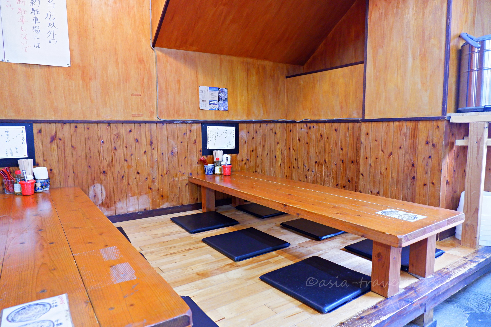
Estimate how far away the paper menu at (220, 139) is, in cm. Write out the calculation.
Edge pixels: (207, 137), (235, 137)
Physical size ≈ 26.8 cm
Apparent size = 235 − 207 = 28 px
Focal length ≈ 310 px
Distance from the camera = focal length × physical size / apparent size = 310 × 26.8 / 28 = 296.7 cm
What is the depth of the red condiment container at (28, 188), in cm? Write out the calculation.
Edge pixels: (19, 182), (35, 182)
Physical size ≈ 10.5 cm
Apparent size = 35 − 19 = 16 px
Distance from the camera = focal length × physical size / apparent size = 310 × 10.5 / 16 = 203.4 cm
